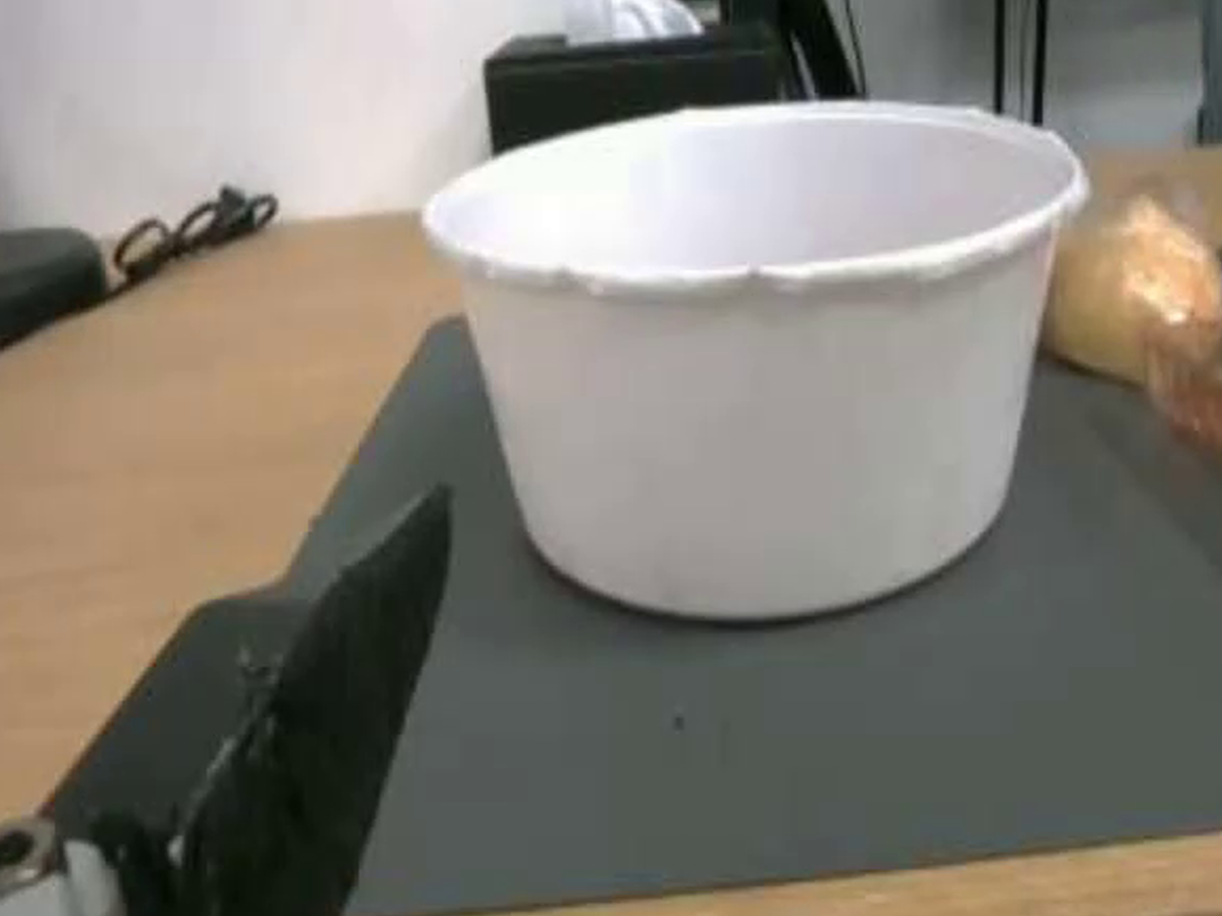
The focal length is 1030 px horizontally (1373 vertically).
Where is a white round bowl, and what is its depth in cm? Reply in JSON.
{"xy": [754, 319], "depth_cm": 28.5}
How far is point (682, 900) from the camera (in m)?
0.264
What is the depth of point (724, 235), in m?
0.481
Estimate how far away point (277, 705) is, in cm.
8.9
